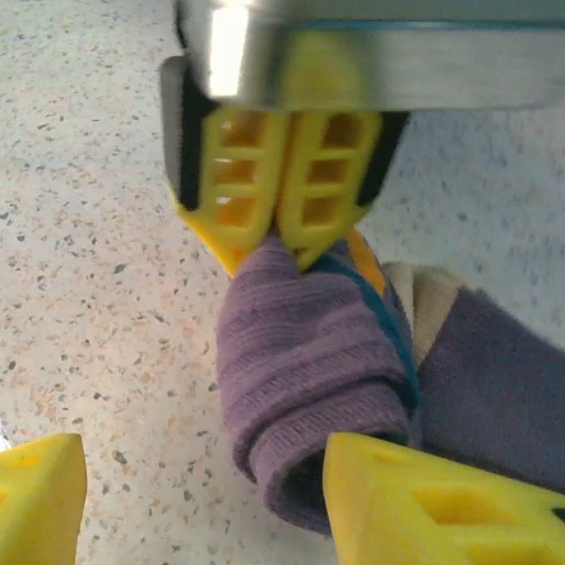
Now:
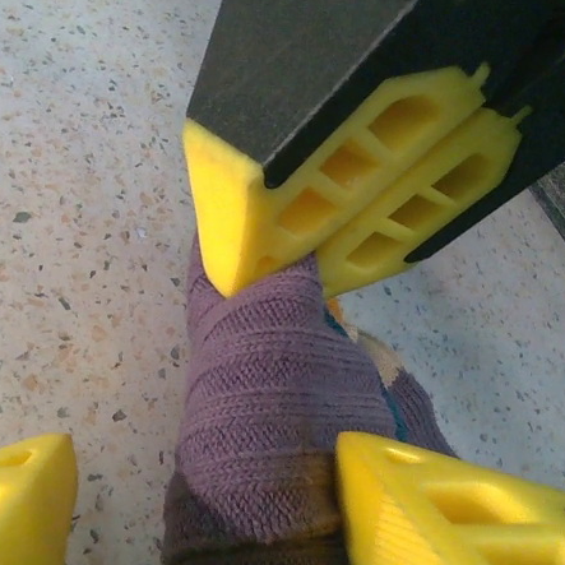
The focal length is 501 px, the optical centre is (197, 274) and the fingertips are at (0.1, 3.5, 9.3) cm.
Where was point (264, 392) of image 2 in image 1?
[247, 337]
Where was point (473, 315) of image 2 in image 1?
out of view
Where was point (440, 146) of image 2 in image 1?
[296, 124]
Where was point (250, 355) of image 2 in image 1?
[232, 316]
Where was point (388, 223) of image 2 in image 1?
[311, 189]
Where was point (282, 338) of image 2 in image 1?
[250, 297]
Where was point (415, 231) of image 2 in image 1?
[343, 183]
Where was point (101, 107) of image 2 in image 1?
[160, 168]
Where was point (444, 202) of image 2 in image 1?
[344, 155]
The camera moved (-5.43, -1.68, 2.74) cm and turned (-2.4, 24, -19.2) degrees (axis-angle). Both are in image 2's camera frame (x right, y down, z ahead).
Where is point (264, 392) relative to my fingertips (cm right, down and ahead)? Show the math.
In image 1: (247, 337)
Lens distortion: small
Corrected for the turn = (247, 337) rotated by (2.4, -24, 19.2) degrees = (14, 296)
Disparity in x = 14 − 264 = -250 px
Pixels from centre = 14 − 197 = -183 px
Depth = (focal length × move right − pixels from centre × move ahead) / disparity = (501 × (-5.43) − (-183) × 2.74) / (-250) = (-2720.43 − (-501.42)) / (-250) = -2219.01 / (-250) = 8.9 cm
Right of the camera = (x − centre x) × depth / focal length = (264 − 197) × 8.9 / 501 = 1.2 cm
Down from the camera = (y − centre y) × depth / focal length = (392 − 274) × 8.9 / 501 = 2.1 cm
Offset = (right, down, depth) − fingertips = (1.2, 2.1, 8.9) − (0.1, 3.5, 9.3) = (1.1, -1.4, -0.4) cm
Between the fingers? maybe
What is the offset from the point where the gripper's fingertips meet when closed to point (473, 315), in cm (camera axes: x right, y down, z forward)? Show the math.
In image 1: out of view, so can't triangulate
Estimated depth ≈ 21.3 cm
Right of the camera ≈ 11.9 cm
Down from the camera ≈ 1.8 cm
Offset = (right, down, depth) − fingertips = (11.9, 1.8, 21.3) − (0.1, 3.5, 9.3) = (11.8, -1.7, 12.0) cm
Between the fingers? no
